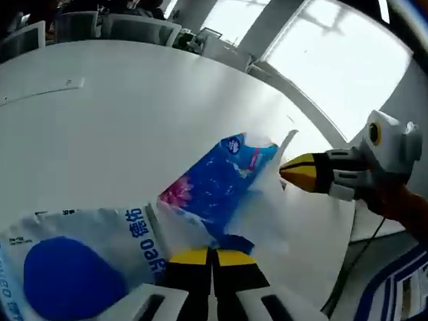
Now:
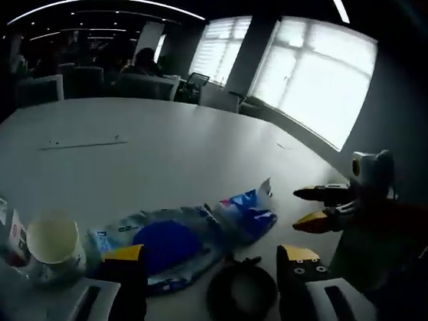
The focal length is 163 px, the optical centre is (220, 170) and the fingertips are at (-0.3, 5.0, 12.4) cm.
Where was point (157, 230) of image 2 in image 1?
[45, 253]
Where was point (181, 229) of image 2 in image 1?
[86, 257]
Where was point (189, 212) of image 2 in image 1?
[111, 221]
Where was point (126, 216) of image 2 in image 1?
[18, 220]
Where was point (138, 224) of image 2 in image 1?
[32, 236]
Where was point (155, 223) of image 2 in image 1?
[47, 239]
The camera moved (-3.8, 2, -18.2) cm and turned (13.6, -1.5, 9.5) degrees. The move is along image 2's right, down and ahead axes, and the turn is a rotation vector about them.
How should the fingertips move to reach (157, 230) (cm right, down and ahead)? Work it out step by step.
Same point in image 1: (45, 253)
Lens distortion: too large to triangulate
Depth ≈ 23.5 cm
Right of the camera ≈ -10.1 cm
Down from the camera ≈ 9.5 cm
From the fingertips = (right, down, depth) − fingertips = (-10.1, 9.5, 23.5) − (-0.3, 5.0, 12.4) = (-9.8, 4.5, 11.1) cm
Is that point where the fingertips would close? no
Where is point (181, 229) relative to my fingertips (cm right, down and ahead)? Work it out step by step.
Same point in image 1: (86, 257)
Lens distortion: too large to triangulate
Depth ≈ 25.3 cm
Right of the camera ≈ -6.5 cm
Down from the camera ≈ 9.8 cm
From the fingertips = (right, down, depth) − fingertips = (-6.5, 9.8, 25.3) − (-0.3, 5.0, 12.4) = (-6.2, 4.8, 12.9) cm
Is that point where the fingertips would close? no
